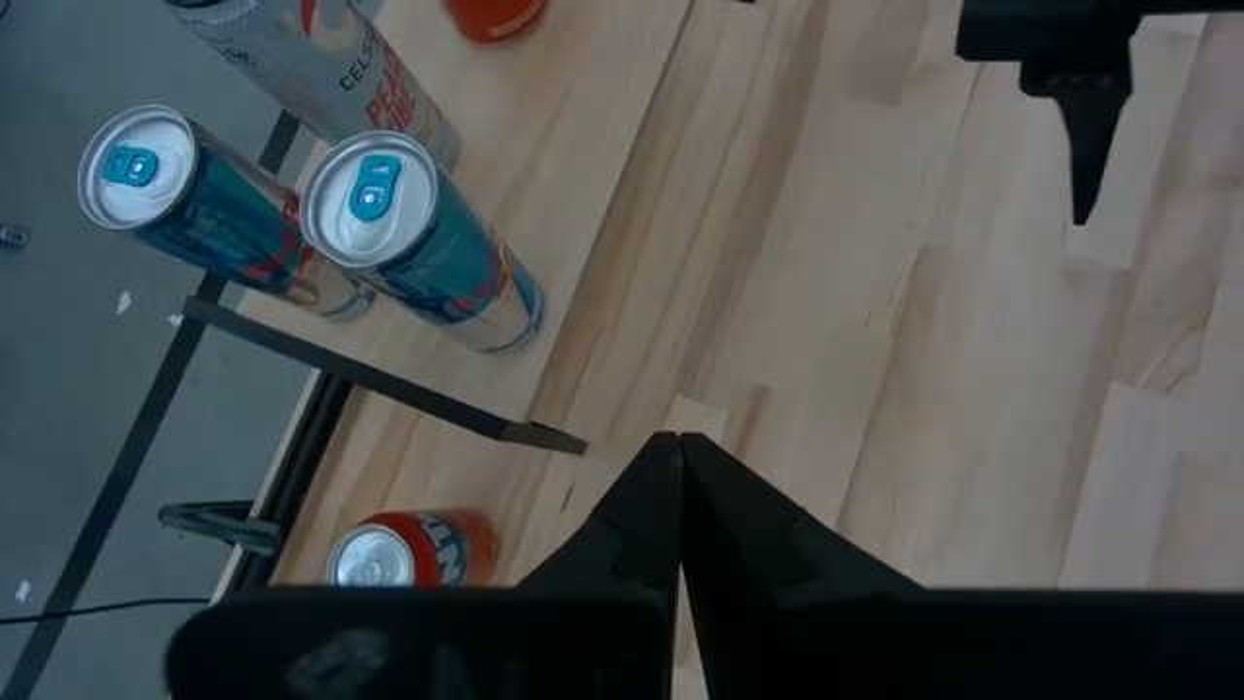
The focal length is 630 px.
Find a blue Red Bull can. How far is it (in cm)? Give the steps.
Position in the image: (395, 226)
Endpoints: (383, 290), (467, 207)
Size in the image = sqrt((467 - 383)^2 + (290 - 207)^2) = 118 px
True size ≈ 4.3 cm
Distance from the camera = focal length * true size / size in the image = 630 * 4.3 / 118 = 23.0 cm
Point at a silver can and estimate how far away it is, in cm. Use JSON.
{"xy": [308, 49], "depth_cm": 25.0}
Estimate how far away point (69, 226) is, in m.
1.687
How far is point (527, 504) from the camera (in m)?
0.468
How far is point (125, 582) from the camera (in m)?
1.433
